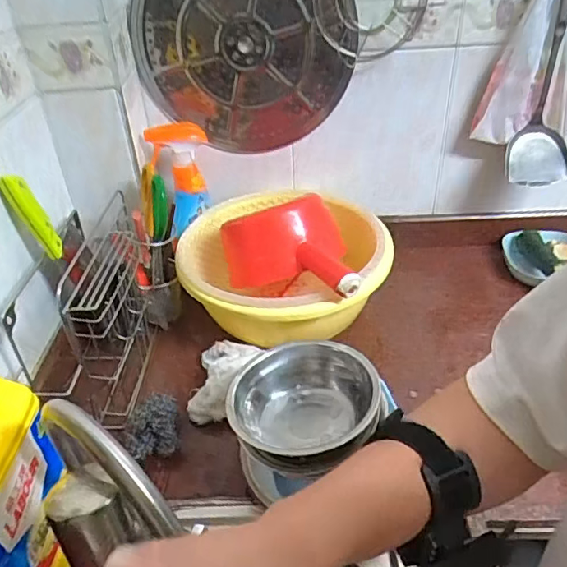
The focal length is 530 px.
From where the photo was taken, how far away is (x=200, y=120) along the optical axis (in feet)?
2.880

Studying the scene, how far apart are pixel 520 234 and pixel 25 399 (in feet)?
2.741

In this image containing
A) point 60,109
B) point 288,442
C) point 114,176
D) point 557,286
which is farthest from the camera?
point 114,176

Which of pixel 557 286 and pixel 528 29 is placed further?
pixel 528 29

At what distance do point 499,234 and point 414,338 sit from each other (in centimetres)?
31.7

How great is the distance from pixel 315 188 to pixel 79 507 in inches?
30.54

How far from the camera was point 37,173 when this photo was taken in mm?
729

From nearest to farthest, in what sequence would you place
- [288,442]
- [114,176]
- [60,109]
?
[288,442], [60,109], [114,176]

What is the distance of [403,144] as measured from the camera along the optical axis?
3.074 feet

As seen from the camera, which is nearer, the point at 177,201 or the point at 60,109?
the point at 60,109

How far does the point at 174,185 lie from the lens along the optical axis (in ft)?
2.743

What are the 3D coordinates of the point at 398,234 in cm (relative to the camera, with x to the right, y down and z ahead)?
(21.3, -9.0, 97.0)

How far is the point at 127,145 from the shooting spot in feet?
2.531

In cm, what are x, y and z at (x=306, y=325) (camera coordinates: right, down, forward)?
(3.1, 5.7, 71.1)

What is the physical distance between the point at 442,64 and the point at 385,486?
710 mm

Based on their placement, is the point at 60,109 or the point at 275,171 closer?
the point at 60,109

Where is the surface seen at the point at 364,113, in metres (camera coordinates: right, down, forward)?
(0.133, -0.278, 0.862)

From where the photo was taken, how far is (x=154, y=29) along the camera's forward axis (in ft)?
2.532

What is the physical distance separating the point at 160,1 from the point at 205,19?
0.070m

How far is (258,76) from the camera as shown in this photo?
0.808 m

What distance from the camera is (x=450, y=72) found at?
0.834 meters

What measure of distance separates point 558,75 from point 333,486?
2.525ft

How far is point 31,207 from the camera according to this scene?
644 millimetres
